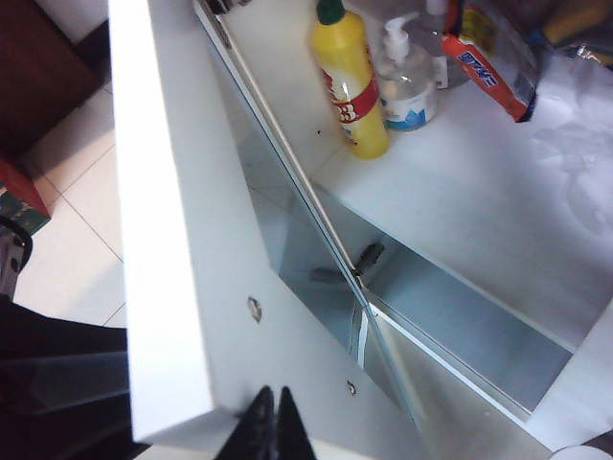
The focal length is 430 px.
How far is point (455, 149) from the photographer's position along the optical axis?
0.565 meters

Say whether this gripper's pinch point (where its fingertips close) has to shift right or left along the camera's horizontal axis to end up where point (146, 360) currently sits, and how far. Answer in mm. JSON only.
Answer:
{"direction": "left", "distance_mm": 26}

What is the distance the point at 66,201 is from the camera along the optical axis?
4.929ft

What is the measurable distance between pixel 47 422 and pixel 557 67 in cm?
63.5

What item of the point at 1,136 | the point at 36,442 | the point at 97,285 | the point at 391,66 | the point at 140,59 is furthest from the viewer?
the point at 1,136

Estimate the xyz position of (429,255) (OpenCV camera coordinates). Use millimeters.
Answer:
(136, 31, 505)

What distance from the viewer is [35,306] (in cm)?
129.9

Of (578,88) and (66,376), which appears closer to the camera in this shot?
(66,376)

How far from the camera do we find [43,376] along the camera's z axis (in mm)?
135

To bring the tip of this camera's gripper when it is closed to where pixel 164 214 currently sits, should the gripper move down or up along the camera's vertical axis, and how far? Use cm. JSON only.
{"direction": "up", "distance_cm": 4.1}

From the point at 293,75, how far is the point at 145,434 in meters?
0.455

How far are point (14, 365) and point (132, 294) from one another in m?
0.063

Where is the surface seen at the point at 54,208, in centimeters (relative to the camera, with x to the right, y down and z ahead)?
(-88.7, -6.9, 150.6)

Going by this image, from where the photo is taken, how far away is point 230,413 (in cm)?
8.8

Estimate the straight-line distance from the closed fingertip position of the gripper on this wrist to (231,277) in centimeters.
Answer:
4.2

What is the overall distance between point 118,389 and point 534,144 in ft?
1.745

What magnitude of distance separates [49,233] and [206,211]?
1.560 meters

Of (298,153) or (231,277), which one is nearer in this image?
(231,277)

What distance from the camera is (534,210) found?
0.490 meters

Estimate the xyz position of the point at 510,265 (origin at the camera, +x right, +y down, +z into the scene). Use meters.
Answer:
(0.212, 0.040, 0.468)

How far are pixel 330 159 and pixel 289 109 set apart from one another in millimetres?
129

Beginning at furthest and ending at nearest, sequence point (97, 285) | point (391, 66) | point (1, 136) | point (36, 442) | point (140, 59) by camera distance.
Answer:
point (1, 136) → point (97, 285) → point (391, 66) → point (140, 59) → point (36, 442)

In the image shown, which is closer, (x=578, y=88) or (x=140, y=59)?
(x=140, y=59)

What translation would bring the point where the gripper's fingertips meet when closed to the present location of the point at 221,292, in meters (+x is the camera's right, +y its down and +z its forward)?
(-0.015, -0.020, 0.018)

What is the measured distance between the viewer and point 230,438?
0.079m

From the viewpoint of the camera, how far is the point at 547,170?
1.668 ft

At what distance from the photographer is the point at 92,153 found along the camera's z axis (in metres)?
1.595
